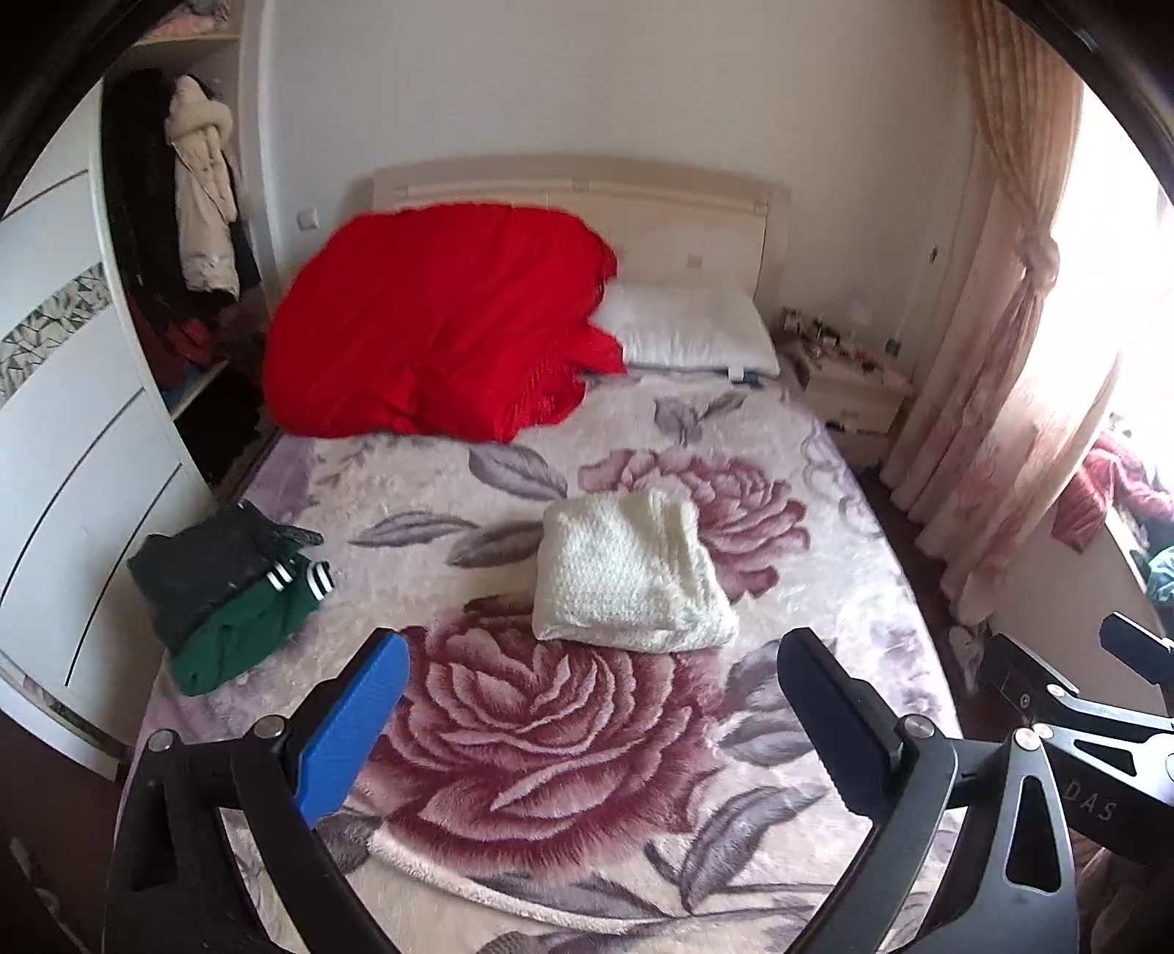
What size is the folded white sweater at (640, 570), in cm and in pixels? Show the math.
True span ≈ 23.2 cm
Opposite edges: (537, 563), (716, 576)
Span in pixels = √((716 - 537)² + (576 - 563)²) = 179 px
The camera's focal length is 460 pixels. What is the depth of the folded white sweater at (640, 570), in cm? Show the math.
Depth = focal length × true span / span in pixels = 460 × 23.2 / 179 = 59.6 cm
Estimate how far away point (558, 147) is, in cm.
104.5
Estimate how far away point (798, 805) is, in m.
0.40
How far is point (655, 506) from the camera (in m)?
0.63
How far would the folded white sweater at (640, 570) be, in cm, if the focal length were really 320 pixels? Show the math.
Depth = focal length × true span / span in pixels = 320 × 23.2 / 179 = 41.5 cm
